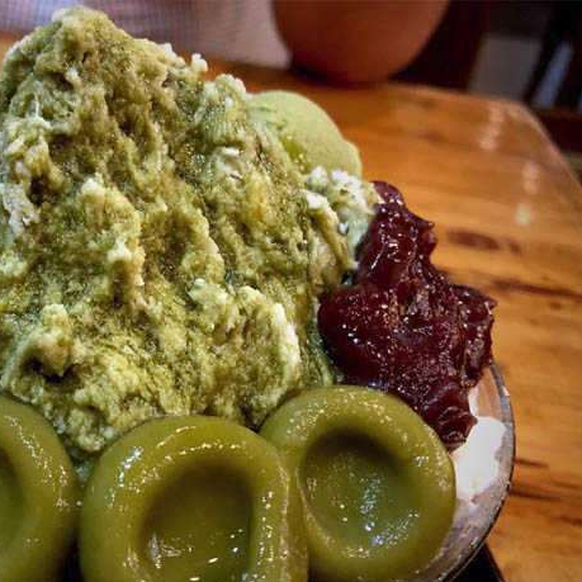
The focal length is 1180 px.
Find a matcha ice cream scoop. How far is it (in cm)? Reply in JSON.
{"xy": [306, 132], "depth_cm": 28.7}
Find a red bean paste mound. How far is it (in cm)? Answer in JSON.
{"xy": [410, 322], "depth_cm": 25.3}
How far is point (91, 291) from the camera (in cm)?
23.4
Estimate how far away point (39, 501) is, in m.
0.207
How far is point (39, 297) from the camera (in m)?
0.235
